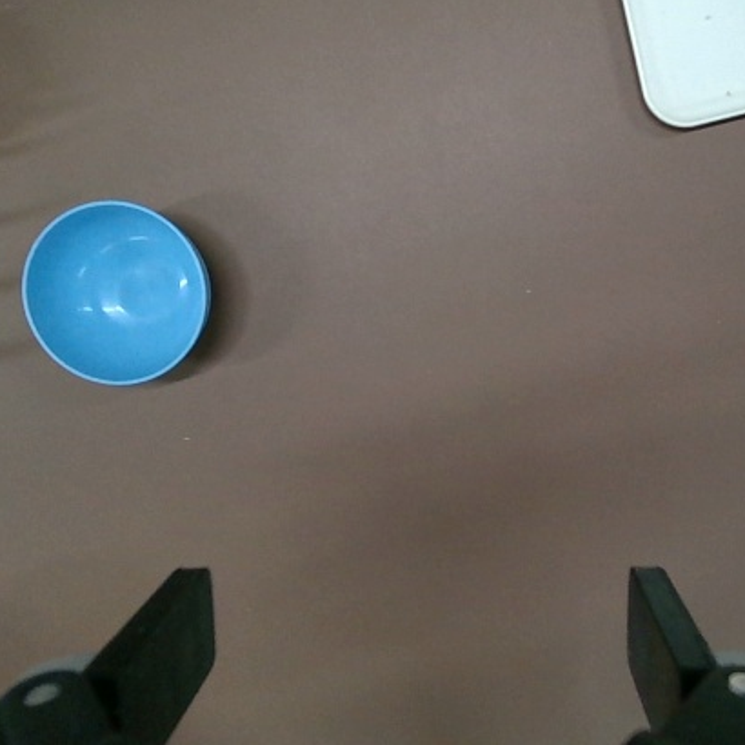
[request] Which side border of the image, right or left, has more space between it and the blue bowl @ x=117, y=289?
[reply] right
[request] If a marble started at the blue bowl @ x=117, y=289 and rolled straight toward the right edge of the photo, would it cross the photo's centre line?
[reply] yes
